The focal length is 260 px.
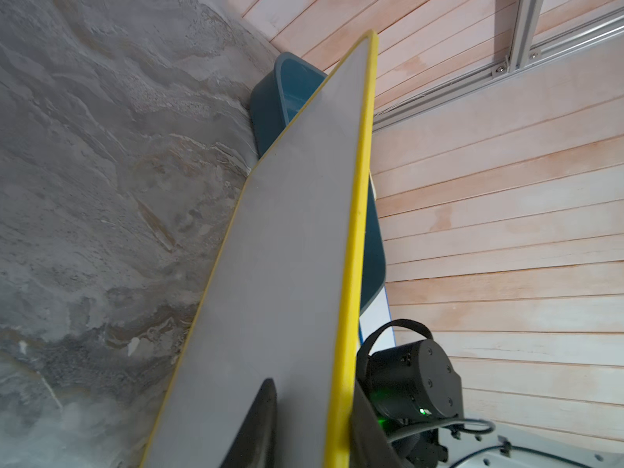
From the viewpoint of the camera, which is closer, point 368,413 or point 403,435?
point 368,413

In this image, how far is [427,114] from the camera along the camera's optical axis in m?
0.730

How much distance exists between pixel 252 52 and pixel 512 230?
668mm

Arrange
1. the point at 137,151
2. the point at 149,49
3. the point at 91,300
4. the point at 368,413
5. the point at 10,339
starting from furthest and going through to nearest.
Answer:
the point at 149,49
the point at 137,151
the point at 91,300
the point at 10,339
the point at 368,413

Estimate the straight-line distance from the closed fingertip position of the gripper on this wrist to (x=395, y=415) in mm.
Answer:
168

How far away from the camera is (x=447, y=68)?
630 millimetres

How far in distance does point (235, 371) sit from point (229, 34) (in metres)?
0.398

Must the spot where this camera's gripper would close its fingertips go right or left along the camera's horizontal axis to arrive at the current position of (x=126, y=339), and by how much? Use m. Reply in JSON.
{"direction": "left", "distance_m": 0.143}

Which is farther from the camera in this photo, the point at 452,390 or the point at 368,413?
the point at 452,390

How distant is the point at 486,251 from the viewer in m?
0.666

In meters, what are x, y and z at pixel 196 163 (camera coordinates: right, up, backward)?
(-0.123, 0.069, -0.279)

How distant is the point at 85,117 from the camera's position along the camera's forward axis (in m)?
0.202

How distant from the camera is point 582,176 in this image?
572mm

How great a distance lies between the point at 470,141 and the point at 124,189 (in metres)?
0.749

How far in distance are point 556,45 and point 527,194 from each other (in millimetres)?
289

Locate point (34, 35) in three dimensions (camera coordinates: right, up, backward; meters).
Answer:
(-0.197, 0.132, -0.185)

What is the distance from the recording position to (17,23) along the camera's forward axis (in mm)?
179

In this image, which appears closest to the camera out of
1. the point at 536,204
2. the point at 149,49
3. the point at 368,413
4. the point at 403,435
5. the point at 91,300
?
the point at 368,413

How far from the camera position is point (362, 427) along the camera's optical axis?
2.62 inches

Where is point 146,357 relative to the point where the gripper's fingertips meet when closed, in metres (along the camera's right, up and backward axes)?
(-0.133, -0.042, -0.114)

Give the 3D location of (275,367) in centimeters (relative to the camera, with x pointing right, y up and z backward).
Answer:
(-1.3, -4.5, -9.2)

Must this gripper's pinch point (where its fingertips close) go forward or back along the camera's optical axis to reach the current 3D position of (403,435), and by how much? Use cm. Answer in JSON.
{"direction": "forward", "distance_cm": 11.4}

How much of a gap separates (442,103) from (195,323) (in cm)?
75.5

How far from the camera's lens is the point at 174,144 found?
262 mm

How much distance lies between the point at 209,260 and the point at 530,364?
0.767m

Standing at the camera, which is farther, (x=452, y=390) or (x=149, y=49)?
(x=149, y=49)

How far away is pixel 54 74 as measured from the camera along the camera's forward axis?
0.190 meters
